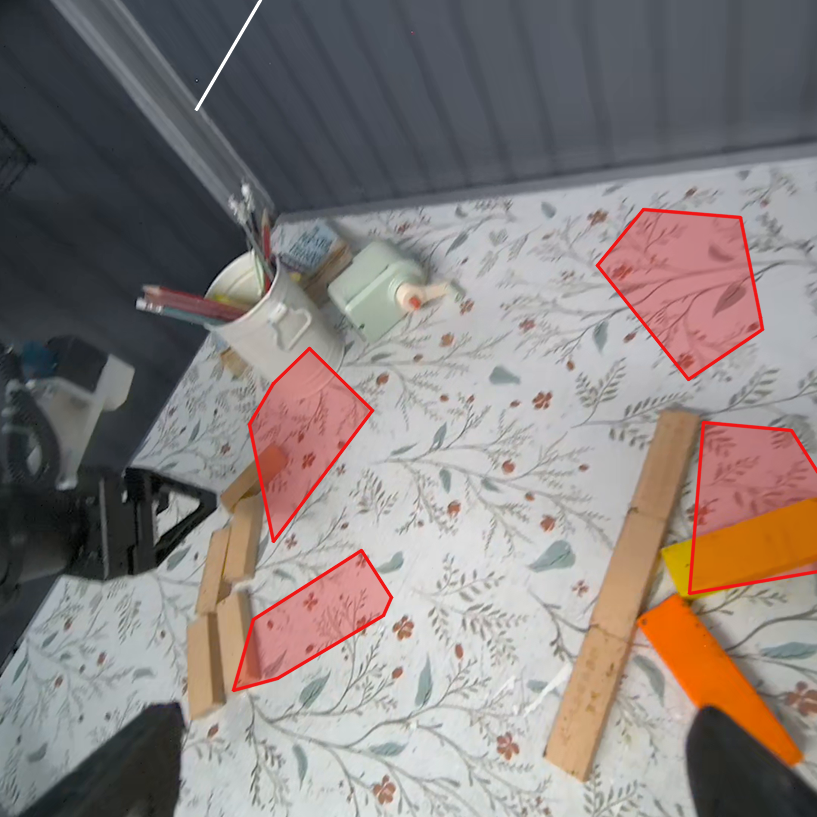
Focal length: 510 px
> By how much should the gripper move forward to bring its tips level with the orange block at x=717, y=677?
Around 132 millimeters.
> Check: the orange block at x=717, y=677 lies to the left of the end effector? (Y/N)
N.
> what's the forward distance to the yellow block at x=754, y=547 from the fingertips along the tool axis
Around 179 millimeters.
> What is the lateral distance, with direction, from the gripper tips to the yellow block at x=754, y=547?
Right by 183 millimeters.
